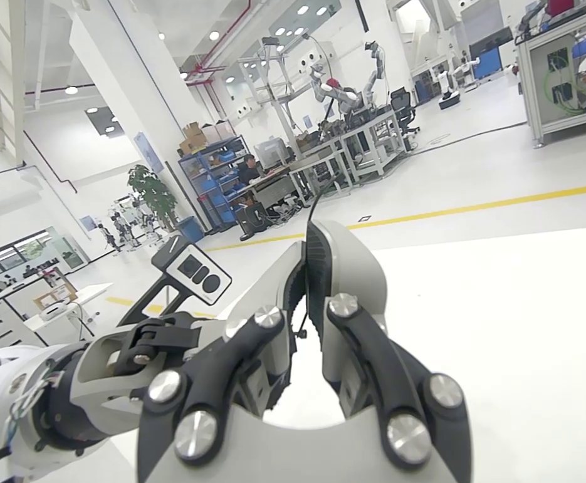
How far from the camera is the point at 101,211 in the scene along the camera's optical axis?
20.919 ft

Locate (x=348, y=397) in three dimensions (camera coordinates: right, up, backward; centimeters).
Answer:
(1.7, -4.8, -8.5)

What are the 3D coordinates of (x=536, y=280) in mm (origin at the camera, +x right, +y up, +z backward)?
(357, -57, -393)

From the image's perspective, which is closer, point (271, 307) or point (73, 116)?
point (271, 307)

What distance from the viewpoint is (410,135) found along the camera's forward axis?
462.0 centimetres

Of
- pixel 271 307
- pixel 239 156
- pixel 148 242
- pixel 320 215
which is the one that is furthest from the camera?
pixel 148 242

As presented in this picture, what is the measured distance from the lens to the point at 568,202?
5.241 ft

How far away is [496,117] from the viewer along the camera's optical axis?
12.515 feet

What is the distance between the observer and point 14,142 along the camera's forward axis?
5.778 m

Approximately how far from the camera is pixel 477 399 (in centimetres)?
29.4

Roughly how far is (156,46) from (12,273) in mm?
5298

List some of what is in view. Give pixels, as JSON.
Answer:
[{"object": "black zip tie", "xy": [310, 215]}]

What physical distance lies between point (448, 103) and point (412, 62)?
3.544 feet

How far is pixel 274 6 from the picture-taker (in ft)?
19.151

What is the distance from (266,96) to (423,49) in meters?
3.454

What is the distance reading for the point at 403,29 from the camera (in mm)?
5293

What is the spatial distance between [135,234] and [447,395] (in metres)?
6.905

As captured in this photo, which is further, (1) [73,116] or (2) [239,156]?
(1) [73,116]
